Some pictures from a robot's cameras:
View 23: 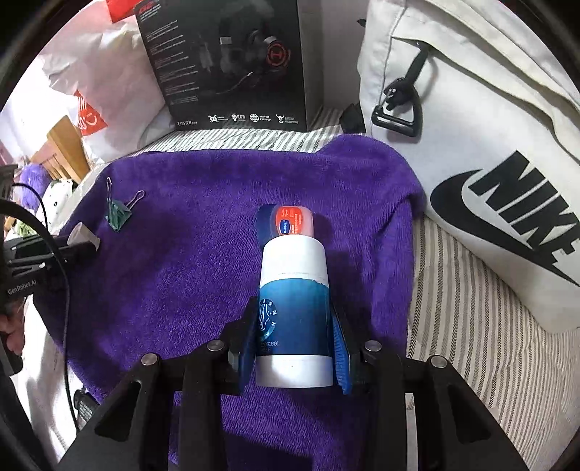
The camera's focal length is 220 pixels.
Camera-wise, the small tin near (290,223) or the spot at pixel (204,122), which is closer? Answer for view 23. the small tin near (290,223)
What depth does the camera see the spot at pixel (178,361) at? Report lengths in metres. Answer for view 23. about 0.069 m
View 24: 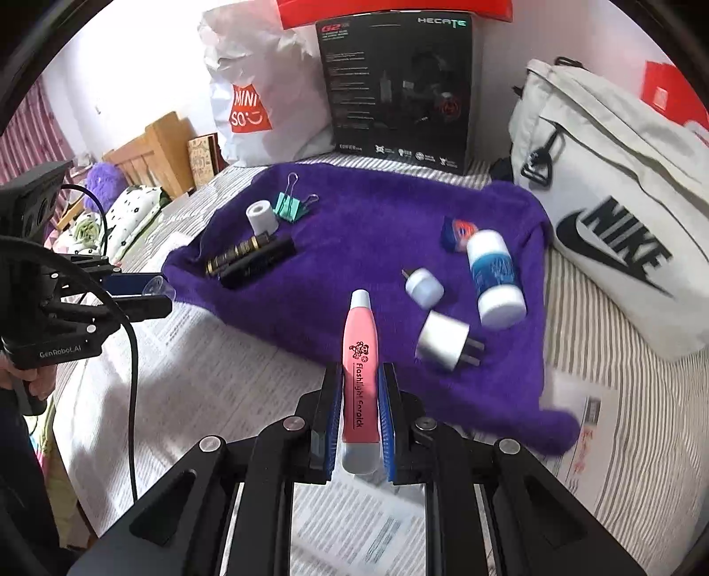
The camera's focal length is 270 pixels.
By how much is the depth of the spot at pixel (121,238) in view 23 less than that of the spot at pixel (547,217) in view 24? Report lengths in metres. 0.033 m
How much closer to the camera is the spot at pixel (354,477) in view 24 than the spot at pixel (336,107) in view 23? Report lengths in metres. 0.127 m
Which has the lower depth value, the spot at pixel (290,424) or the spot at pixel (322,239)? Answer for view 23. the spot at pixel (290,424)
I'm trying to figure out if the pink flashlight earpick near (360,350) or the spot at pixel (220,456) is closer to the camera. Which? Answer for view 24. the spot at pixel (220,456)
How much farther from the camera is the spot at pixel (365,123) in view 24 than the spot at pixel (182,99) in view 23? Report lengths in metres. 0.111 m
